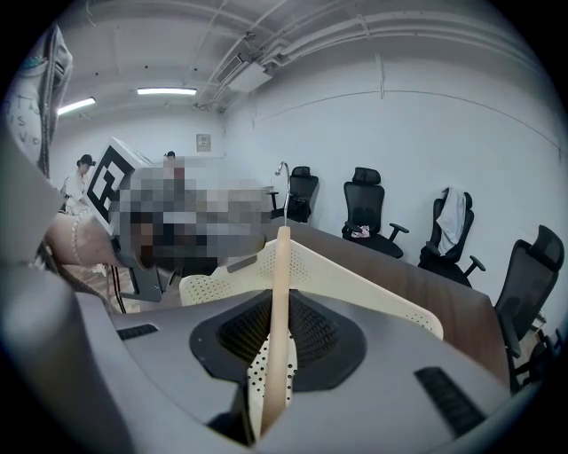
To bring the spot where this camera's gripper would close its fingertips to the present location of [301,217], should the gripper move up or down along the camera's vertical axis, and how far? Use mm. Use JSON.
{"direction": "up", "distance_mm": 157}

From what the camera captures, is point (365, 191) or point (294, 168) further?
point (294, 168)

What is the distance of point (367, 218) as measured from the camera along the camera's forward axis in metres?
1.39

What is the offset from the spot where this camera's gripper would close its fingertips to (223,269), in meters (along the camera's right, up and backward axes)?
(-0.115, -0.035, -0.140)

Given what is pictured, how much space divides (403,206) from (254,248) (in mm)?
1774

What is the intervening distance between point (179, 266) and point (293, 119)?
8.532ft

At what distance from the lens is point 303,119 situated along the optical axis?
1.81 meters

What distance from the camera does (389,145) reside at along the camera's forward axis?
3.808 ft

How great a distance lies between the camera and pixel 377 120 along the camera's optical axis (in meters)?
1.14

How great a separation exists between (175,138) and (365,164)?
4661 mm

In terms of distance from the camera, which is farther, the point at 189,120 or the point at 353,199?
the point at 189,120

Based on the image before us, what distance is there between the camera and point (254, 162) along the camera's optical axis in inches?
115.91

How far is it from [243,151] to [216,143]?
1.52 m

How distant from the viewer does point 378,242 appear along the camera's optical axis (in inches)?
48.45

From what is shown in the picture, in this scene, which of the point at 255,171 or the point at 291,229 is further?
the point at 255,171

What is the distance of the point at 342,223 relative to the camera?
184.8cm

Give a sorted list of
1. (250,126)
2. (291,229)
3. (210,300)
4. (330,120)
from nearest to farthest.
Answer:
1. (210,300)
2. (291,229)
3. (330,120)
4. (250,126)

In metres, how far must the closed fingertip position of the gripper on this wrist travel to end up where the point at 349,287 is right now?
0.19

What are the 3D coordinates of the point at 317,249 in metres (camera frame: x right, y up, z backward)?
(0.140, -0.105, -0.557)

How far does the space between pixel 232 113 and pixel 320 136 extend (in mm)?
3325

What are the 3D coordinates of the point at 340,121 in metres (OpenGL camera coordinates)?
(0.751, 1.384, -1.461)

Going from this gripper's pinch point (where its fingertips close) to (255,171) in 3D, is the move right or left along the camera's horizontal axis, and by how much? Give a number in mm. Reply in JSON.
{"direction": "left", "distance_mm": 658}

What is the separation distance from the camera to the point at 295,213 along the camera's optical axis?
197.8cm

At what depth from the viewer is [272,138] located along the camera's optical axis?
2.38m

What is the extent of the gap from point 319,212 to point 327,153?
2.921ft

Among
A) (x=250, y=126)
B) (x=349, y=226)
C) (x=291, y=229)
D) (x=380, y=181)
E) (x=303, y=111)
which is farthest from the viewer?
(x=250, y=126)

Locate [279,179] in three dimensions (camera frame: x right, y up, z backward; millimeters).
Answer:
(-100, 881, -2518)
